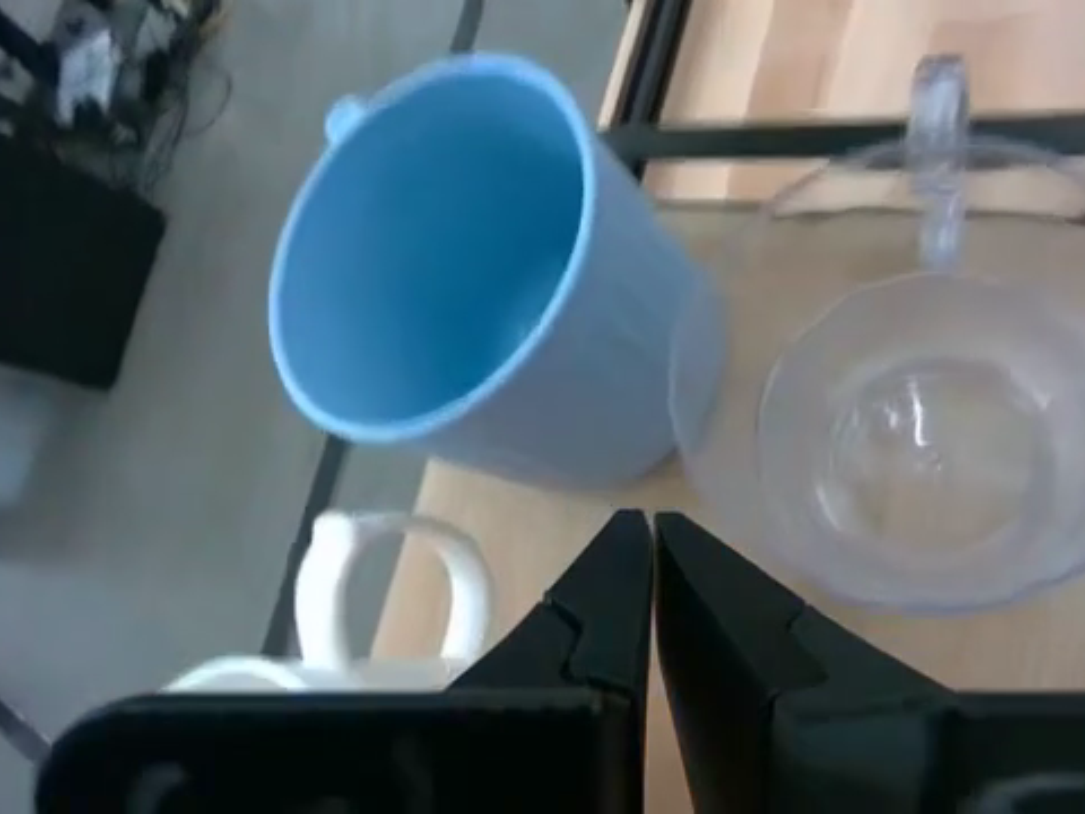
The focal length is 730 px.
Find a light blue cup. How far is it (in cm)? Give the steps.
Location: (444, 191)
Opposite edges: (283, 233), (685, 294)
Span in pixels = √((685 − 283)² + (294 − 233)²) = 407 px
Real span ≈ 9.6 cm
Depth = focal length × real span / span in pixels = 730 × 9.6 / 407 = 17.2 cm
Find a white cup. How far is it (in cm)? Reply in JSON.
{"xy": [328, 670], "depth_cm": 15.1}
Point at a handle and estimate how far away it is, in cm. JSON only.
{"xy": [342, 534], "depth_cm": 15.9}
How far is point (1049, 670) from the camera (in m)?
0.274
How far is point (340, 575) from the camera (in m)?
0.158
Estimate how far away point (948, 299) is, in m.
0.165
